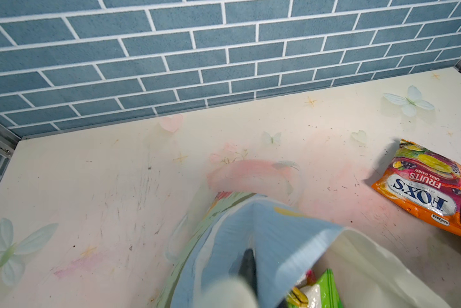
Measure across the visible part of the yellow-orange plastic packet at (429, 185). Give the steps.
True span: about 12.1 cm
Endpoints: (415, 216), (443, 156)
Span in the image = sqrt((443 - 415)^2 + (216 - 156)^2) = 66 px
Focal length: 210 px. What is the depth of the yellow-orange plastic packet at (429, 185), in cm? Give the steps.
Depth = focal length * true span / span in the image = 210 * 12.1 / 66 = 38.5 cm
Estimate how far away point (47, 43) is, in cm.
35.7
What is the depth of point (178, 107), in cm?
53.4
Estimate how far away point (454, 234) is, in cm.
33.8
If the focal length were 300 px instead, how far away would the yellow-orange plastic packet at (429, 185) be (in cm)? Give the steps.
Depth = focal length * true span / span in the image = 300 * 12.1 / 66 = 55.0 cm
